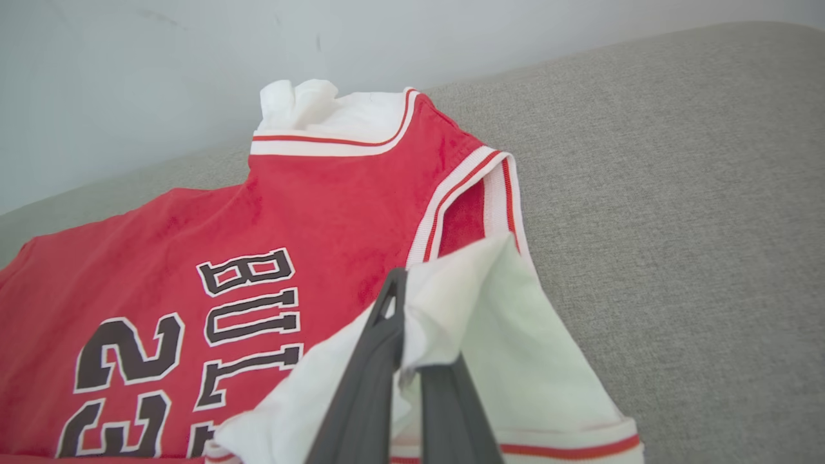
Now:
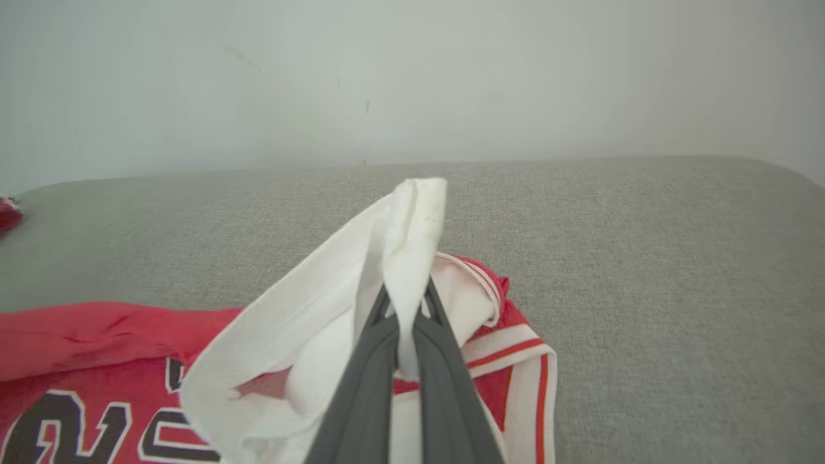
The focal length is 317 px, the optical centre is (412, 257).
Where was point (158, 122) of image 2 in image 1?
[87, 116]
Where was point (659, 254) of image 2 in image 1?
[690, 148]
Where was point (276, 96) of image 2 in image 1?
[209, 54]
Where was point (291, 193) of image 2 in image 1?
hidden
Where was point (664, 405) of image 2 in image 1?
[727, 313]
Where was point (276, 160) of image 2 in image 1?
[231, 130]
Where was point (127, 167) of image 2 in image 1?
[73, 176]
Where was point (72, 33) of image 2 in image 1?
out of view
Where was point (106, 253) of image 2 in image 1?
hidden
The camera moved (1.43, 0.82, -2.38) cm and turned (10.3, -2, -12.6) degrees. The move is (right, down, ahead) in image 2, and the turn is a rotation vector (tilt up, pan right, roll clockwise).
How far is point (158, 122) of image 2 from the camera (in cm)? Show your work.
Match in image 1: (87, 116)
Lens distortion: too large to triangulate
Estimated depth: about 53.4 cm
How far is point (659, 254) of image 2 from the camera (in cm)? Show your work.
Match in image 1: (690, 148)
Lens distortion: too large to triangulate
Estimated depth: about 20.0 cm
